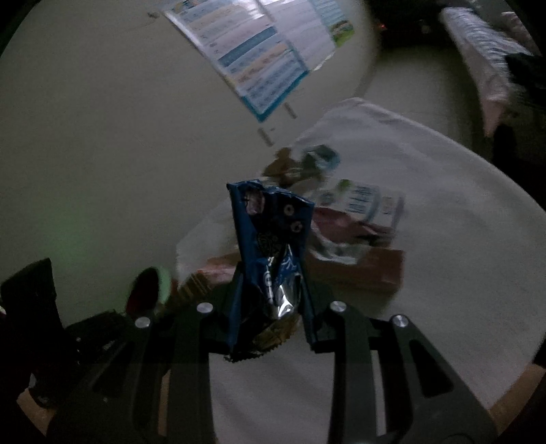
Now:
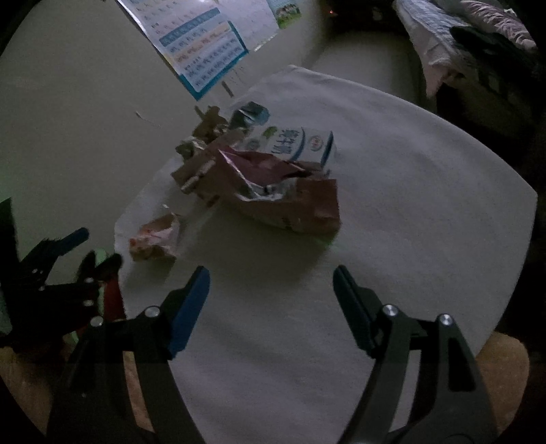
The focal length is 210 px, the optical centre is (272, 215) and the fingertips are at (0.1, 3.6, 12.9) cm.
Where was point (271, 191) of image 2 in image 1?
[344, 251]
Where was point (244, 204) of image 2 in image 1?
[318, 261]
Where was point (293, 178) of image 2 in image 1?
[365, 242]
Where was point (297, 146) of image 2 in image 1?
[370, 206]
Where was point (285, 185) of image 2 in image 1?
[358, 249]
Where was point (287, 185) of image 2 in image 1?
[359, 250]
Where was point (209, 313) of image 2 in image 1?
[274, 354]
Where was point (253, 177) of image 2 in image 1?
[327, 233]
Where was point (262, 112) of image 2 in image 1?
[334, 158]
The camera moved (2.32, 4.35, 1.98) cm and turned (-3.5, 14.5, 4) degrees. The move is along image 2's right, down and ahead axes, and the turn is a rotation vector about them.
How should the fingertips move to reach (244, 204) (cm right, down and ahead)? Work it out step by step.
In image 1: (318, 261)
Lens distortion: small
With the camera's turn undone = (318, 261) rotated by (3.5, -14.5, -4) degrees = (266, 245)
Disparity in y = 245 - 204 = 41 px
Pixels from centre = 245 - 215 = 30 px
Depth = (focal length * move down - pixels from centre * move ahead) / disparity = (210 * 4.35 - 30 * 1.98) / 41 = (913.5 - 59.4) / 41 = 854.1 / 41 = 20.8 cm
Right of the camera = (x - centre x) * depth / focal length = (244 - 272) * 20.8 / 210 = -2.8 cm
Down from the camera = (y - centre y) * depth / focal length = (204 - 215) * 20.8 / 210 = -1.1 cm
Offset = (right, down, depth) - fingertips = (-2.8, -1.1, 20.8) - (0.1, 3.6, 12.9) = (-2.9, -4.7, 7.9) cm
Would the fingertips close on that exact spot? no
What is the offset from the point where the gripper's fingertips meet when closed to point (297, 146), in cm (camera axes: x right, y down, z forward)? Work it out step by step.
In image 1: (370, 206)
Lens distortion: small
With the camera's turn undone = (370, 206) rotated by (3.5, -14.5, -4) degrees = (310, 190)
Disparity in y = 190 - 146 = 44 px
Pixels from centre = 190 - 215 = -25 px
Depth = (focal length * move down - pixels from centre * move ahead) / disparity = (210 * 4.35 - (-25) * 1.98) / 44 = (913.5 - (-49.5)) / 44 = 963 / 44 = 21.9 cm
Right of the camera ≈ 2.7 cm
Down from the camera ≈ -7.5 cm
Offset = (right, down, depth) - fingertips = (2.7, -7.5, 21.9) - (0.1, 3.6, 12.9) = (2.6, -11.1, 9.0) cm
Would the fingertips close on that exact spot? no
